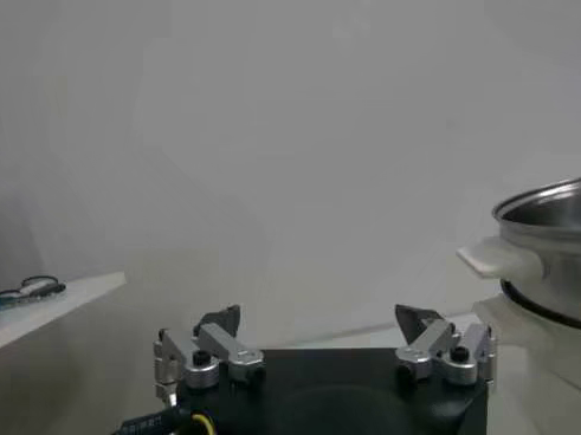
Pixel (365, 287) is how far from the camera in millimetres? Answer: 686mm
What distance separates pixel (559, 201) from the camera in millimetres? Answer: 423mm
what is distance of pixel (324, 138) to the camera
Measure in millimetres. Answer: 666mm
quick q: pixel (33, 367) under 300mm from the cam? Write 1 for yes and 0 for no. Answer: 0
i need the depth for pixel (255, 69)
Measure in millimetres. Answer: 672mm
